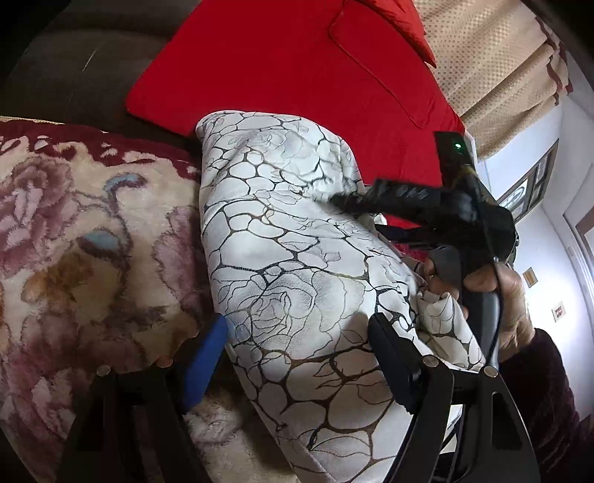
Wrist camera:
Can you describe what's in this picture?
A white cloth with a dark web-like pattern and floral outlines lies in front of a red cushion and beside a flowery cover, while a hand on the right holds a black gripper device.
what is distance of point 271,81 to the camera
A rough figure will do.
268 millimeters from the camera.
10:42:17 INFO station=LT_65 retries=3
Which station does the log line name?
LT_65
How far into the scene is point 415,77, counting from the camera? A rough figure will do.
344 millimeters.
I want to know how far point 185,108 is from the white garment seen at 297,260. A rough figure will do.
It's about 275 millimeters.
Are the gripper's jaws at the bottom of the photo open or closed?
The gripper is open, with a wide gap between its two jaws.
Depth-wise, which is further back, point 185,296 or the white garment seen at 297,260?
I think point 185,296.
